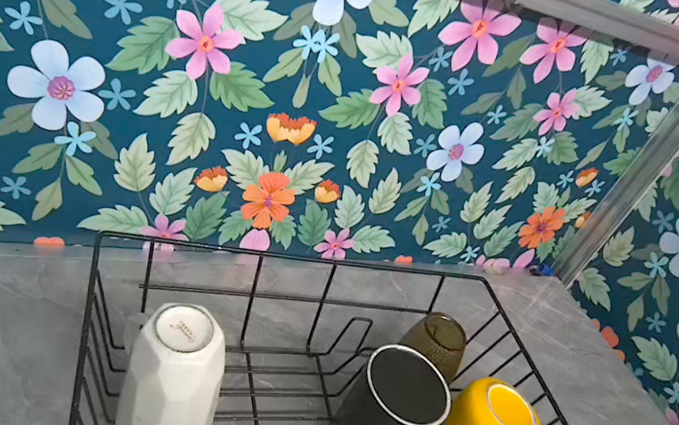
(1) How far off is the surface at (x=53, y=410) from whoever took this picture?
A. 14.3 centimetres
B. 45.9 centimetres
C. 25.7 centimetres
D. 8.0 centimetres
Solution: B
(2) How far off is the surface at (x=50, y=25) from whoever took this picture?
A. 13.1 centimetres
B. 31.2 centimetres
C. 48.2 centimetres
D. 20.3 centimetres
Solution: C
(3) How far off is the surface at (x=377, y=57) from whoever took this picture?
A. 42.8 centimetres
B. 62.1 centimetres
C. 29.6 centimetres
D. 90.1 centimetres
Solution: B
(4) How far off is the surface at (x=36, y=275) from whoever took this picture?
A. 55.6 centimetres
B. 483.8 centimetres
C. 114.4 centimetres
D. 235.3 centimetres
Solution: A
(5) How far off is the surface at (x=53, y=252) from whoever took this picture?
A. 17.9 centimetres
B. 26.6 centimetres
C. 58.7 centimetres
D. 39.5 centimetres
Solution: C
